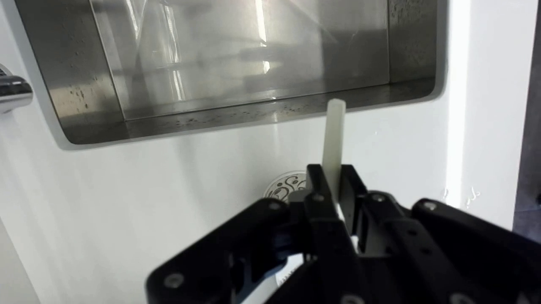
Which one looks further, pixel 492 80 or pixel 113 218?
pixel 113 218

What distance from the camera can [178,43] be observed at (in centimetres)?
46.7

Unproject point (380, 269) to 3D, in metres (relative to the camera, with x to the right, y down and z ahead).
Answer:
(0.031, 0.034, 0.091)

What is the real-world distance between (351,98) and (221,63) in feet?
0.666

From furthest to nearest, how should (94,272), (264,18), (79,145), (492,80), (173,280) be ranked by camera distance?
(264,18), (94,272), (79,145), (492,80), (173,280)

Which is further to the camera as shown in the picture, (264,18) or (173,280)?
(264,18)

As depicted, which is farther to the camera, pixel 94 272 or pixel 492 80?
pixel 94 272

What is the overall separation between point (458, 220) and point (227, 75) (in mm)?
420

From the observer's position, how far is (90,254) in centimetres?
38.1

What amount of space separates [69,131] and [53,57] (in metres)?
0.087

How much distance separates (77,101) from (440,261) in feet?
1.410

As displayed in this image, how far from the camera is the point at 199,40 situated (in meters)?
0.466

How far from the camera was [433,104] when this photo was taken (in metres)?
0.324

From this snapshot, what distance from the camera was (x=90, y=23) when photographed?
0.444 meters

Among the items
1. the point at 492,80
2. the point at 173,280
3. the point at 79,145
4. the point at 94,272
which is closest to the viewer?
the point at 173,280

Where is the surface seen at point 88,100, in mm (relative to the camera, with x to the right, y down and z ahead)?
(-245, -70, 411)

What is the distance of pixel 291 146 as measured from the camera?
13.30 inches

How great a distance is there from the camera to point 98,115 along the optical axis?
43.0 cm

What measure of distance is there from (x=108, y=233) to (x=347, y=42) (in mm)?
417

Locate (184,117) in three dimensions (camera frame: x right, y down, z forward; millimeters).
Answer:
(-129, -52, 453)

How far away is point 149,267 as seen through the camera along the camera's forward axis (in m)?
0.388

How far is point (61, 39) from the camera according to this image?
0.377 metres

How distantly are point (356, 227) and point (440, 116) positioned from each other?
24.7 cm
